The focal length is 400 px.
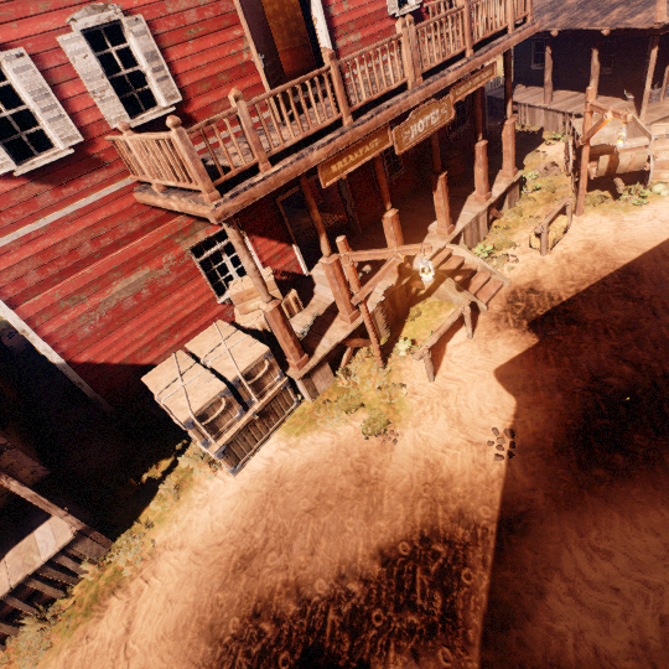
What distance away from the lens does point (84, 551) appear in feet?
24.2

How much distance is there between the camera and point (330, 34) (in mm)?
9572

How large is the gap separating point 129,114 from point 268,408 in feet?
20.4

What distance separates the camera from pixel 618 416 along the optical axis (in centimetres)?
659

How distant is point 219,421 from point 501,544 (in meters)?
5.24

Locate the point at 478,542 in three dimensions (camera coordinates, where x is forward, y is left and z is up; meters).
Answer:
(5.89, -2.19, -3.12)

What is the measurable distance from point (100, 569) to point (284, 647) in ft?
13.0

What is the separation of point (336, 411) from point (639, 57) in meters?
16.5

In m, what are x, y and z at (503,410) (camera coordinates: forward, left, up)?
(7.36, -3.23, -1.44)

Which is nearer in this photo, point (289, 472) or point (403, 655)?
point (403, 655)

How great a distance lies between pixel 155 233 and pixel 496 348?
25.0 ft

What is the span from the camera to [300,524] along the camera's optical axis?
274 inches

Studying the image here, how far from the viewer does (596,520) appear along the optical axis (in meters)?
5.59

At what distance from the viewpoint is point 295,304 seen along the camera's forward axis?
32.1ft

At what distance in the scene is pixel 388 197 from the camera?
28.7ft

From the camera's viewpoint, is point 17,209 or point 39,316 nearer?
point 17,209

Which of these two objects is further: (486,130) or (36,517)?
(486,130)

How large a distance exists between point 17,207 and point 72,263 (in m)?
1.15

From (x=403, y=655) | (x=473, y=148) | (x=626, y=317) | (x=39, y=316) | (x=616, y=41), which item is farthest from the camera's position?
(x=616, y=41)

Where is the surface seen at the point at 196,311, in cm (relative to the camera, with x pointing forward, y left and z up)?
(954, 322, 55)

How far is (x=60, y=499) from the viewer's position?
7789mm

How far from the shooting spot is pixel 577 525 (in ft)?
18.5

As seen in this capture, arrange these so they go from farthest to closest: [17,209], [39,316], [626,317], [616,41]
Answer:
[616,41] → [626,317] → [39,316] → [17,209]
